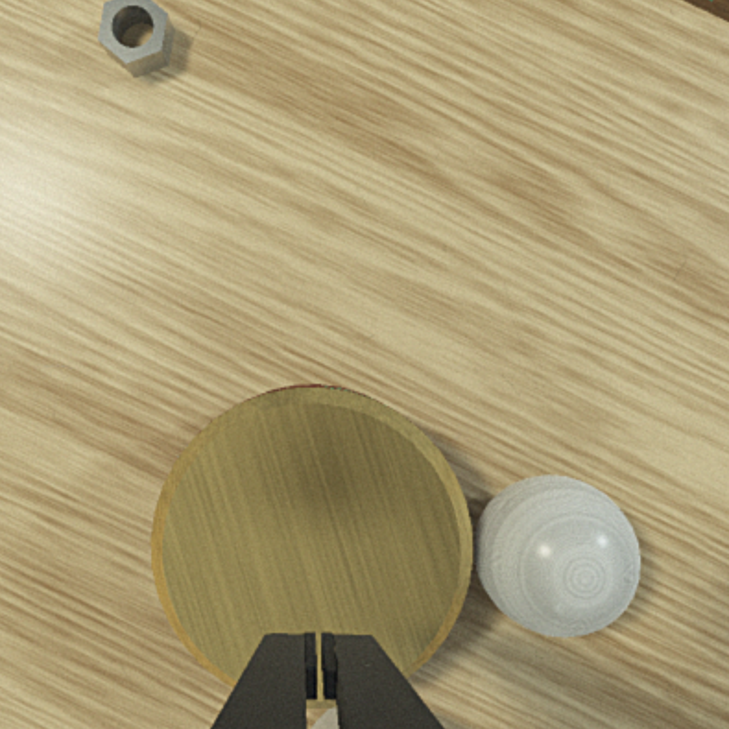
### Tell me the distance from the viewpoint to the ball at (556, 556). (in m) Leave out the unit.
0.165

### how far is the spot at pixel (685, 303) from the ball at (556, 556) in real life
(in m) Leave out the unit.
0.095

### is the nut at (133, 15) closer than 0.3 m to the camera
Yep.

